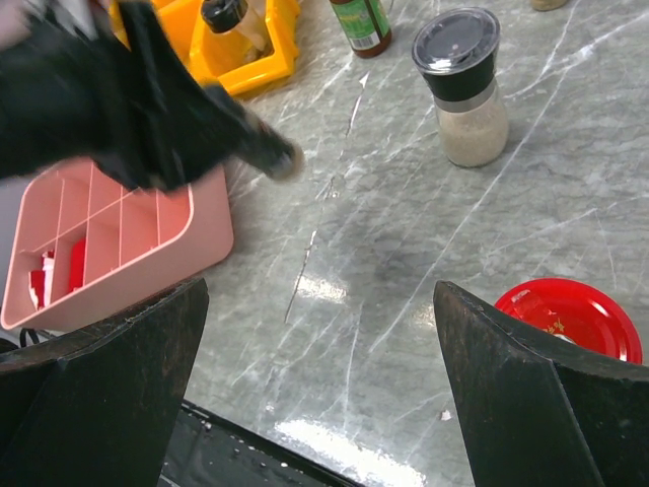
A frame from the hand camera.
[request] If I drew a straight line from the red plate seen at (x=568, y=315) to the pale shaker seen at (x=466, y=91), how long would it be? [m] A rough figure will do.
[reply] 0.19 metres
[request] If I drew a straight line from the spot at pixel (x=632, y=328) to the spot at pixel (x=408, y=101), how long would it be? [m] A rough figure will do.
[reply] 0.34 metres
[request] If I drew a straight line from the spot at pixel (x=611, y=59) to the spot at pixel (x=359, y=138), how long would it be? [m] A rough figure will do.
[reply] 0.25 metres
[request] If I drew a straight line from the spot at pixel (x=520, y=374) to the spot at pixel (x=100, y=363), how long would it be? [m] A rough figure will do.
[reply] 0.09 metres
